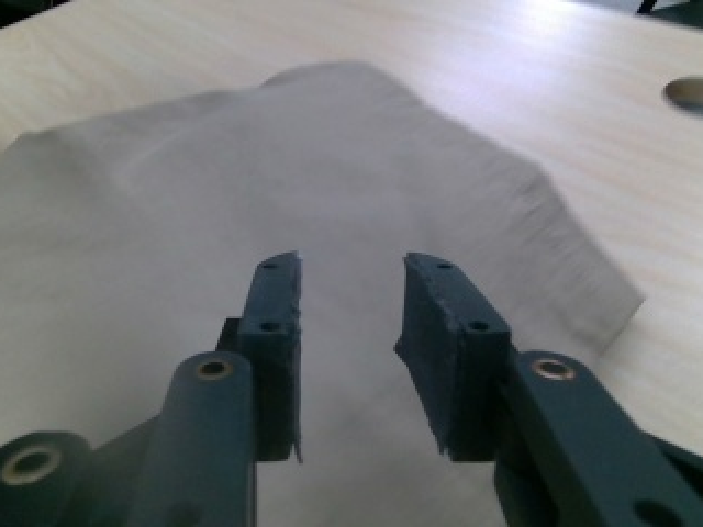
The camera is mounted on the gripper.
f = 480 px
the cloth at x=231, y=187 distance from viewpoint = 0.281 m
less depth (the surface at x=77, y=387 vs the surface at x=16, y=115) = the surface at x=77, y=387
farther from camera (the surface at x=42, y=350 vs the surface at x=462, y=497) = the surface at x=42, y=350
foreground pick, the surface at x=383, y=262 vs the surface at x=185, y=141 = the surface at x=383, y=262
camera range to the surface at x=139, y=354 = 0.214 m
